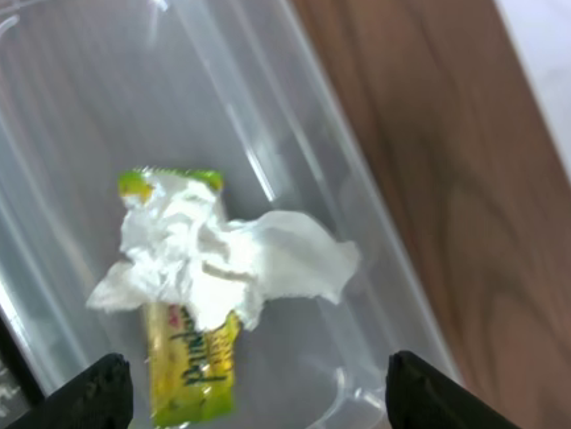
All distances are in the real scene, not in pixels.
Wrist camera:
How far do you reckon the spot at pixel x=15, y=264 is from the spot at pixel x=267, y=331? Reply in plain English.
Roughly 14.3 cm.
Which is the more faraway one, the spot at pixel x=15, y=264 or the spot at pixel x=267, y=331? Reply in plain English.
That would be the spot at pixel x=267, y=331.
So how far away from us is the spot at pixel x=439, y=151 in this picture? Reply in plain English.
The depth is 30.9 cm.
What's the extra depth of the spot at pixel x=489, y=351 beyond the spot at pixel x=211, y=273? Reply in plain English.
Looks like 10.7 cm.
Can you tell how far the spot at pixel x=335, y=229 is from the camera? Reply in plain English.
27.7 cm.
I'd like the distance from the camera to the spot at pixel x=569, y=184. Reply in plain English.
34.5 cm, roughly.
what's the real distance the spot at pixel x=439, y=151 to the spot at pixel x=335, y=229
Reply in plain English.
Looks like 9.9 cm.
